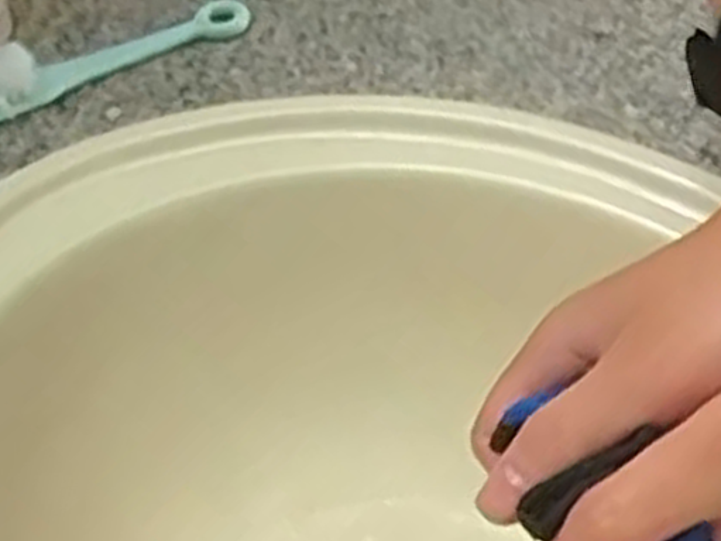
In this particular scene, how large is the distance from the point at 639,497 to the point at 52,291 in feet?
0.880

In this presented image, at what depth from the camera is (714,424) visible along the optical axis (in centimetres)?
28.1

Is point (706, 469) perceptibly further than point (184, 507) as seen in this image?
No

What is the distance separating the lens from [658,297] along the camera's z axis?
30.3cm

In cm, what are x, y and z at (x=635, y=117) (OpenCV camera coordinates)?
(12.6, -7.0, 51.3)

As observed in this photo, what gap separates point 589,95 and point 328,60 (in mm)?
131

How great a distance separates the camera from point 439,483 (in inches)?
20.61

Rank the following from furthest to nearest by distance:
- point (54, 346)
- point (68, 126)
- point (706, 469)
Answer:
point (68, 126) > point (54, 346) > point (706, 469)

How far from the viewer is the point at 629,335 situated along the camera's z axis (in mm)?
300

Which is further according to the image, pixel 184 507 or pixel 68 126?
pixel 68 126

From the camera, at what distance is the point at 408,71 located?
551mm

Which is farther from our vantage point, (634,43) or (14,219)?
(634,43)

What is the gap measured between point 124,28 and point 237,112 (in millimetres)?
119

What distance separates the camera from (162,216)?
1.588ft

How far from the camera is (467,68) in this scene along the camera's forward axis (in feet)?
1.804

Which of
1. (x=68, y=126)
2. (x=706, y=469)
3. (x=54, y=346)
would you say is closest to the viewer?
(x=706, y=469)

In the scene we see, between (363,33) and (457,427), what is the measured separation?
0.206 metres

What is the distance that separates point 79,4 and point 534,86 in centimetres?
25.8

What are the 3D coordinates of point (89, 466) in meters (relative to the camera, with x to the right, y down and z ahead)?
(-0.109, 0.079, 0.450)

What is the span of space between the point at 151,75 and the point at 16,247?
0.137m

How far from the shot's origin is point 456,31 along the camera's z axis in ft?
1.873

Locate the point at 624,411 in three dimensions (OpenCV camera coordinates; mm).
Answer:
(68, 36, 291)

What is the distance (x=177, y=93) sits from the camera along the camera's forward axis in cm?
55.0
